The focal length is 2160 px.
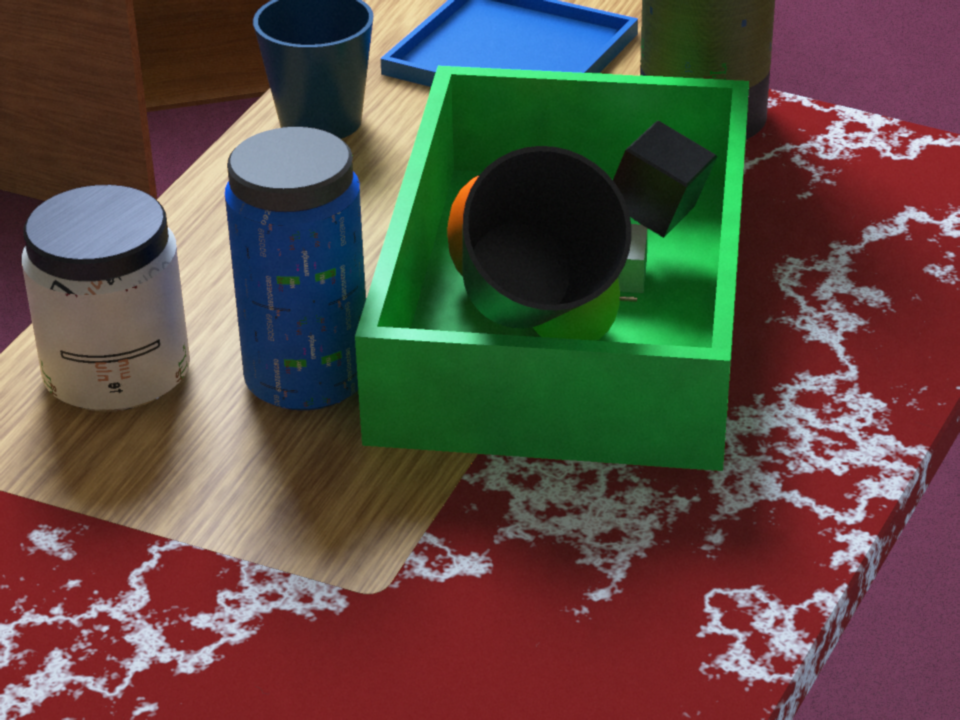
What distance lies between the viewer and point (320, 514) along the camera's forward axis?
1.153 metres

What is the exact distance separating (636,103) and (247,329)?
32.5 centimetres

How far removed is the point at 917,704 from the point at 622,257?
97.8 centimetres

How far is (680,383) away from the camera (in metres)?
1.144

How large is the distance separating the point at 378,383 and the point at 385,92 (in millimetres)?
401

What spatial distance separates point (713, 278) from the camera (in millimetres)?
1320

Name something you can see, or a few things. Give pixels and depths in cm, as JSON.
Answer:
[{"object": "jar", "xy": [105, 298], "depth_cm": 117.5}]

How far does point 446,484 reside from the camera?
1171 millimetres

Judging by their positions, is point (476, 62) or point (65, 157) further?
point (65, 157)

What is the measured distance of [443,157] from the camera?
1.374 m

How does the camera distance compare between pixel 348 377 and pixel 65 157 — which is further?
pixel 65 157

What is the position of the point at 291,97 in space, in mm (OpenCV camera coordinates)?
(-126, -175, 1441)

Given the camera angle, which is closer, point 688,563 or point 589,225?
point 688,563

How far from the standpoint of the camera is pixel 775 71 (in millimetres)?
2946

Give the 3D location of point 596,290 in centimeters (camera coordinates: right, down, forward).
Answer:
(6.1, -3.7, 113.7)

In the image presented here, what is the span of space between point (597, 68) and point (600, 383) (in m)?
0.437

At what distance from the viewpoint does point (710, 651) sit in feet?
3.492

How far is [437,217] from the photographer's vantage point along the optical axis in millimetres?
1365
